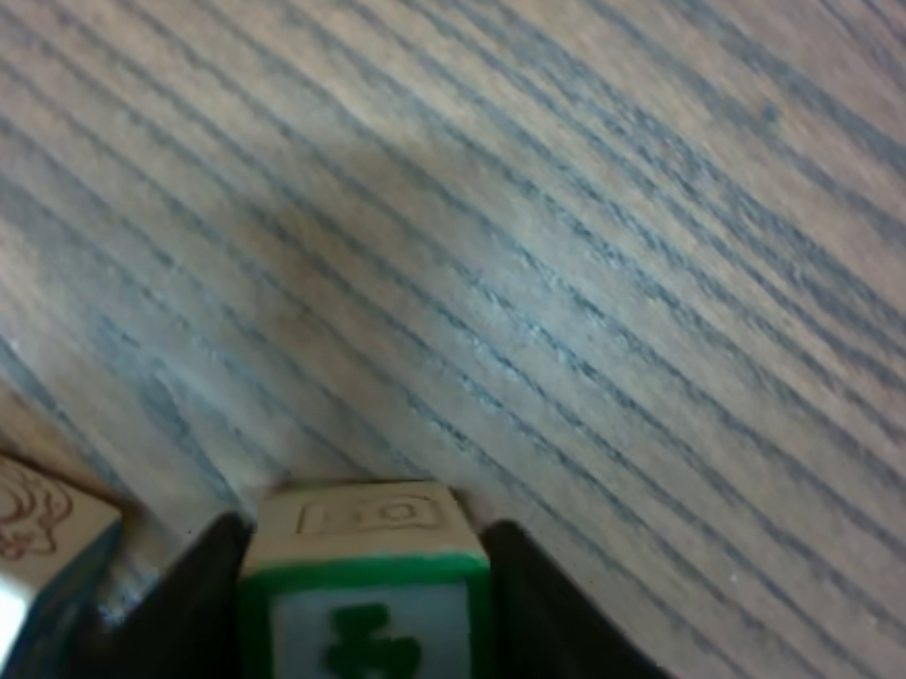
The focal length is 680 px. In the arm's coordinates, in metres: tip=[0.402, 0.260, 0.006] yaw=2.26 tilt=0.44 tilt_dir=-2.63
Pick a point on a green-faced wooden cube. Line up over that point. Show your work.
Green-faced wooden cube: pixel (358, 547)
Where the gripper would land: (383, 553)
Offset right in the image ≈ -0.004 m
Offset up in the image ≈ 0.006 m
Image right, in the arm's axes = (cos(yaw), sin(yaw)) = (cos(2.26), sin(2.26)) = (-0.636, 0.772)
Image up, in the arm's axes = (-sin(yaw), cos(yaw)) = (-0.772, -0.636)
Move = offset right · image right + offset up · image up = -0.004 · (-0.636, 0.772) + 0.006 · (-0.772, -0.636) = (-0.002, -0.007) m
Target = tip + move = (0.402, 0.260) + (-0.002, -0.007) = (0.400, 0.253) m
Distance to move = √((-0.002)² + (-0.007)²) = 0.007 m
Lined up before the move (within 0.02 m)? 0.007 < 0.02, so yes
